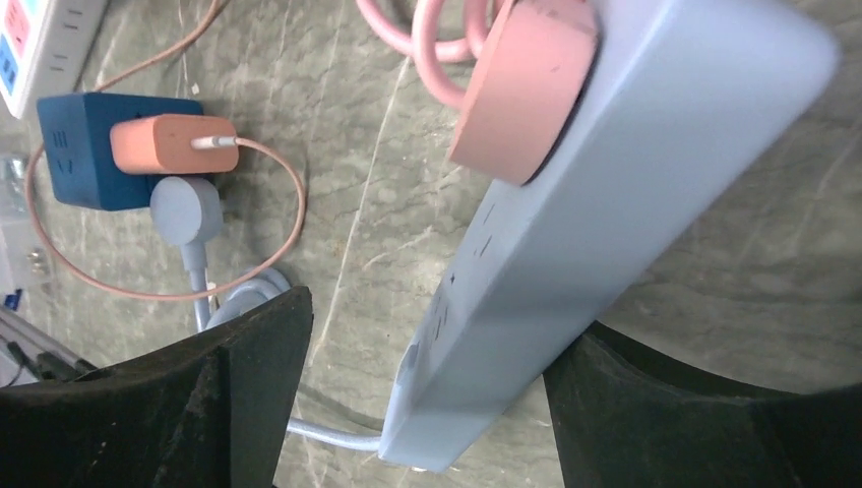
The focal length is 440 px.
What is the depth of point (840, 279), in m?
0.119
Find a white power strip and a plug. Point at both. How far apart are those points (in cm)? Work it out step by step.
White power strip: pixel (49, 25), depth ≈ 28.9 cm
Plug: pixel (154, 147), depth ≈ 19.9 cm
Offset in the image plane ≈ 16.2 cm
Depth offset = 28.9 − 19.9 = 9.0 cm
Total distance = √(offset in the image plane² + depth offset²) = √(16.2² + 9.0²) = 18.5 cm
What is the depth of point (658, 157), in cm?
6.7
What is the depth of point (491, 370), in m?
0.112
